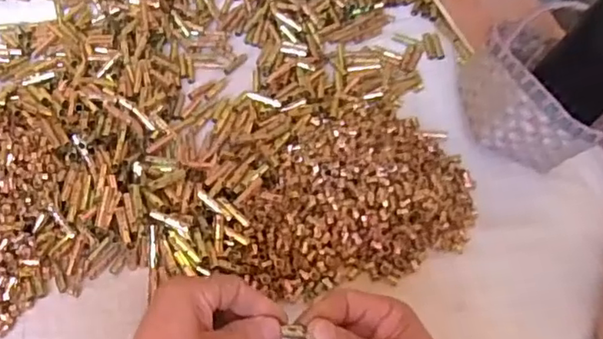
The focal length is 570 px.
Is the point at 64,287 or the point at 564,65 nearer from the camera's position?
the point at 64,287

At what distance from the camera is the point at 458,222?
2.049ft

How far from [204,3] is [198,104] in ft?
0.581

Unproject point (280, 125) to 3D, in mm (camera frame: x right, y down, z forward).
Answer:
(-27, -49, 643)

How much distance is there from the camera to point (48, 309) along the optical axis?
0.474 m

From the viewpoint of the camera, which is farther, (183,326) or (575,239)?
(575,239)

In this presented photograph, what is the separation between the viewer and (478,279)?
597mm

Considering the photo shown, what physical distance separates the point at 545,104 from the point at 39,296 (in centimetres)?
50.8

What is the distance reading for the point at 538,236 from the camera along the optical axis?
626 millimetres

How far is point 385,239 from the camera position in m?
0.583

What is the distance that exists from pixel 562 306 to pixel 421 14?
39.7 cm

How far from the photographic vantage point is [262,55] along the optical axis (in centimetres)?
72.4

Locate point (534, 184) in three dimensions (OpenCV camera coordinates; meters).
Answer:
(0.233, 0.015, 0.671)

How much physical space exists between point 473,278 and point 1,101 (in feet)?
1.706

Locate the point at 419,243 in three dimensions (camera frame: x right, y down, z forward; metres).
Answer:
(0.107, 0.072, 0.598)

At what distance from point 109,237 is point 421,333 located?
0.922 ft

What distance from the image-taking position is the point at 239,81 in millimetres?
693

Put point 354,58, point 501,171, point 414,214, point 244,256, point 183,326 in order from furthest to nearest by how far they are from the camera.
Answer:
point 354,58 > point 501,171 > point 414,214 > point 244,256 > point 183,326

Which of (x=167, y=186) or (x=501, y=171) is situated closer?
(x=167, y=186)

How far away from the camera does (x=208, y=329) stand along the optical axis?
0.365m

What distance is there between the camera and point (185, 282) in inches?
14.21

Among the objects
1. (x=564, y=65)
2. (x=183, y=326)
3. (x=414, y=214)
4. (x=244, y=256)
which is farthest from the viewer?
(x=564, y=65)

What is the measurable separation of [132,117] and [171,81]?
8.6 centimetres
